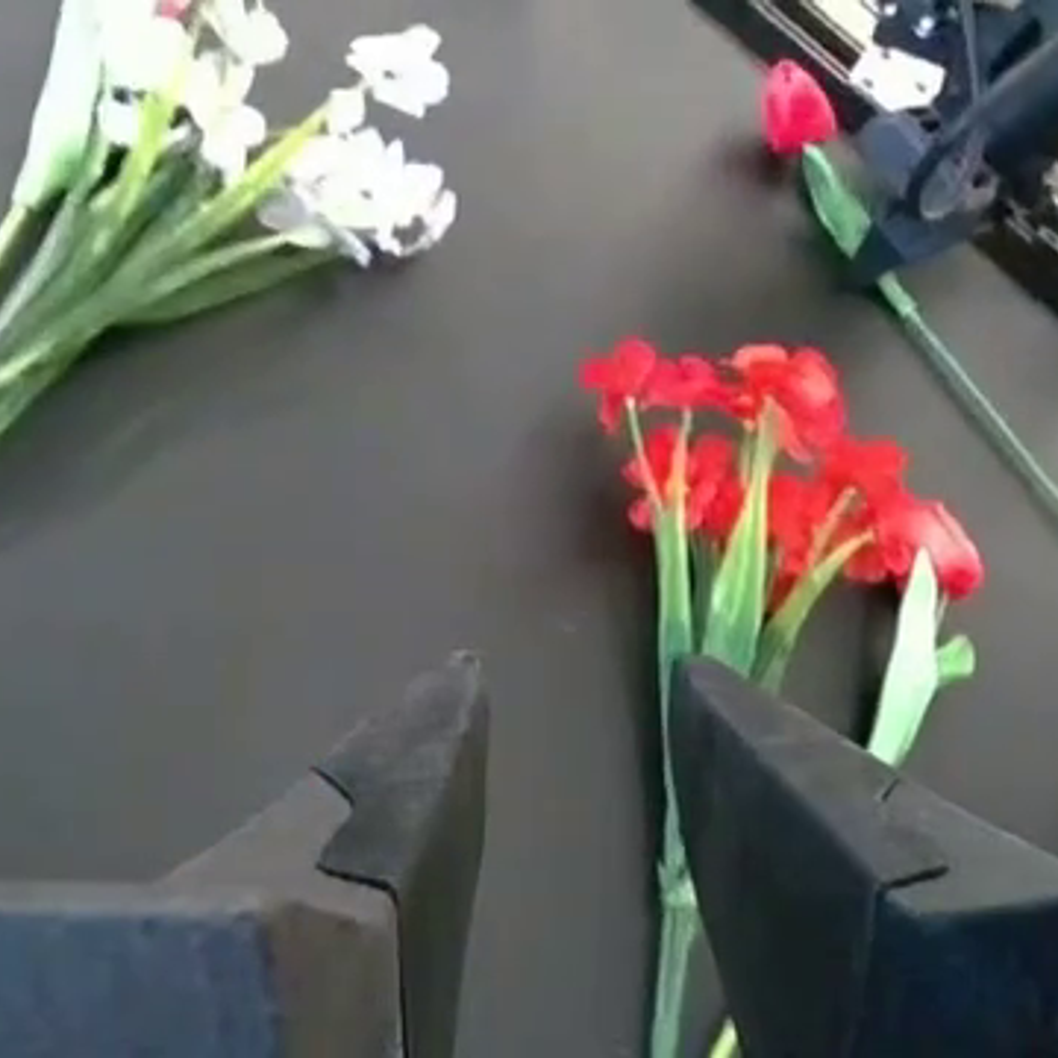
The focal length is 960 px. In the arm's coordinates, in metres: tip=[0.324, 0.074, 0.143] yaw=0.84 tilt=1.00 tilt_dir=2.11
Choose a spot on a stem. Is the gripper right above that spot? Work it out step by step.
Stem: pixel (1012, 442)
Where the gripper would land: (287, 941)
Offset right in the image ≈ 0.331 m
Offset up in the image ≈ 0.255 m
Image right, in the arm's axes = (cos(yaw), sin(yaw)) = (cos(0.84), sin(0.84)) = (0.667, 0.745)
Image up, in the arm's axes = (-sin(yaw), cos(yaw)) = (-0.745, 0.667)
Move = offset right × image right + offset up × image up = 0.331 × (0.667, 0.745) + 0.255 × (-0.745, 0.667) = (0.031, 0.417) m
Target = tip + move = (0.324, 0.074) + (0.031, 0.417) = (0.355, 0.491) m
Length of the move = √(0.031² + 0.417²) = 0.418 m
Lined up (within 0.02 m)? 0.418 ≥ 0.02, so no
